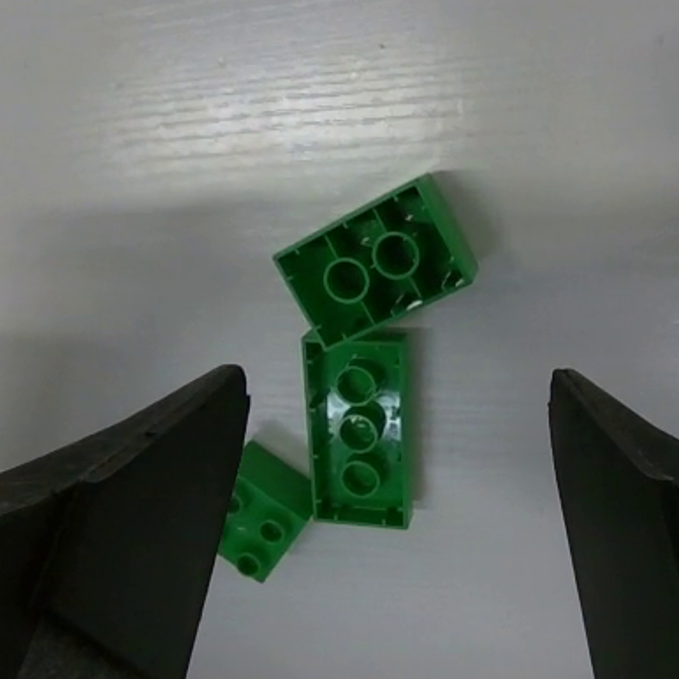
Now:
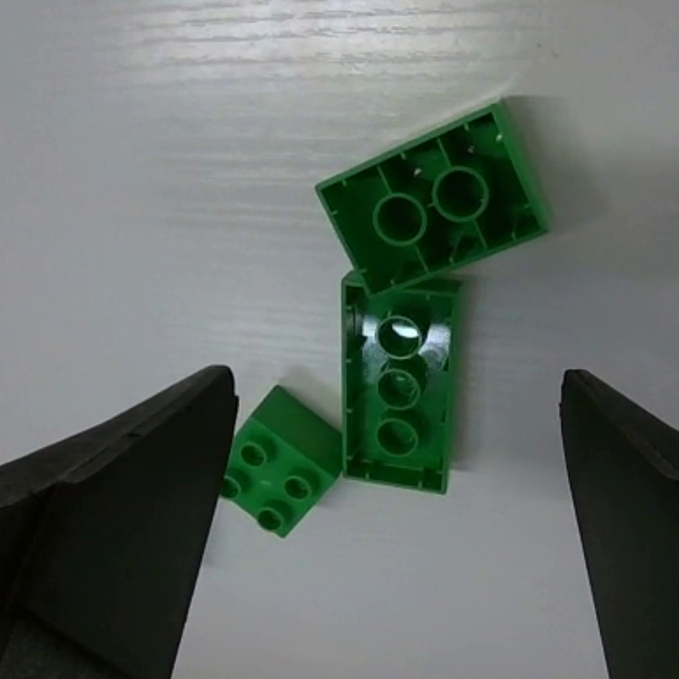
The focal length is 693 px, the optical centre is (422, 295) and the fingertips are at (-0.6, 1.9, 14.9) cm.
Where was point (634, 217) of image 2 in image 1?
[556, 264]
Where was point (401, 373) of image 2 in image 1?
[360, 419]
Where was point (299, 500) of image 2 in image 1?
[274, 543]
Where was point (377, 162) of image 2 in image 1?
[324, 232]
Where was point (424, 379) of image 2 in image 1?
[381, 423]
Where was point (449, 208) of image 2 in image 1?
[387, 268]
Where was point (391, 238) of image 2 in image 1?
[340, 297]
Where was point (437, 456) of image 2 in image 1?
[397, 495]
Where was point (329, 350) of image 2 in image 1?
[295, 404]
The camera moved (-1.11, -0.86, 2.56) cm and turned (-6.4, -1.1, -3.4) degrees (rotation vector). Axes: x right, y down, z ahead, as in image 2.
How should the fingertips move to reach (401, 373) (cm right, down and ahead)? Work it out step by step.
In image 1: (360, 419)
Lens distortion: small
Without the rotation = (360, 419) rotated by (6.4, 1.1, 3.4) degrees = (369, 337)
Disparity in y = 337 - 373 = -36 px
Pixels from centre = 337 - 295 = 42 px
Depth = (focal length · move down - pixels from centre · move ahead) / disparity = (693 · (-0.86) - 42 · 2.56) / (-36) = (-595.98 - 107.52) / (-36) = -703.5 / (-36) = 19.5 cm
Right of the camera = (x - centre x) · depth / focal length = (401 - 422) · 19.5 / 693 = -0.6 cm
Down from the camera = (y - centre y) · depth / focal length = (373 - 295) · 19.5 / 693 = 2.2 cm
From the fingertips = (right, down, depth) - fingertips = (-0.6, 2.2, 19.5) - (-0.6, 1.9, 14.9) = (0.0, 0.3, 4.6) cm
Is that point where the fingertips would close? no
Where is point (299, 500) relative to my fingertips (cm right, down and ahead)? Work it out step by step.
In image 1: (274, 543)
Lens distortion: small
Without the rotation = (274, 543) rotated by (6.4, 1.1, 3.4) degrees = (281, 450)
Disparity in y = 450 - 500 = -50 px
Pixels from centre = 450 - 295 = 155 px
Depth = (focal length · move down - pixels from centre · move ahead) / disparity = (693 · (-0.86) - 155 · 2.56) / (-50) = (-595.98 - 396.8) / (-50) = -992.78 / (-50) = 19.9 cm
Right of the camera = (x - centre x) · depth / focal length = (299 - 422) · 19.9 / 693 = -3.5 cm
Down from the camera = (y - centre y) · depth / focal length = (500 - 295) · 19.9 / 693 = 5.9 cm
From the fingertips = (right, down, depth) - fingertips = (-3.5, 5.9, 19.9) - (-0.6, 1.9, 14.9) = (-2.9, 4.0, 5.0) cm
Is that point where the fingertips would close? no
